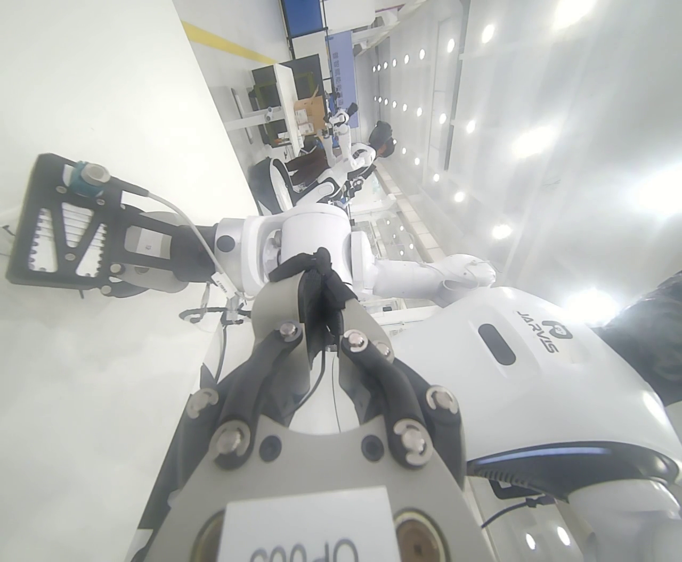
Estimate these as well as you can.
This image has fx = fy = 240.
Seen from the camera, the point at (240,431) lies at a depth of 62 mm.
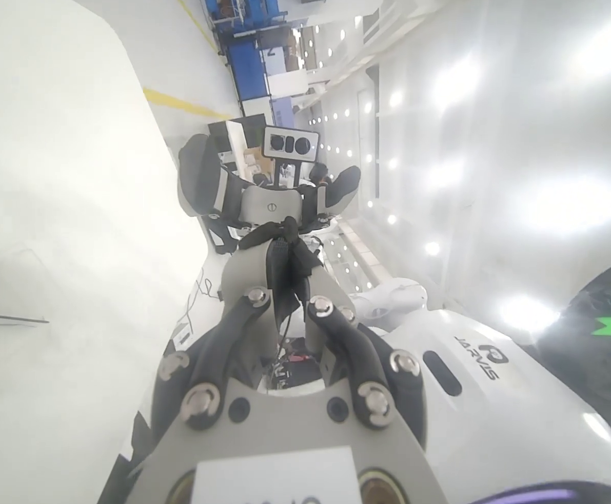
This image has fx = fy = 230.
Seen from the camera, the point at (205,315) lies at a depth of 2019 mm.
